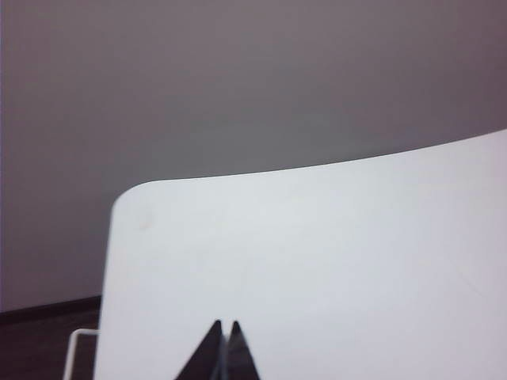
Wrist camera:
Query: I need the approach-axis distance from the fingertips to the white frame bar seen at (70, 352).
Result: 0.152 m.
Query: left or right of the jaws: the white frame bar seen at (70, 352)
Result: Left.
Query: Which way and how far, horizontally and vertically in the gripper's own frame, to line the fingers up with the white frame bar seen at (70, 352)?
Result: Left by 0.166 m; down by 0.212 m.
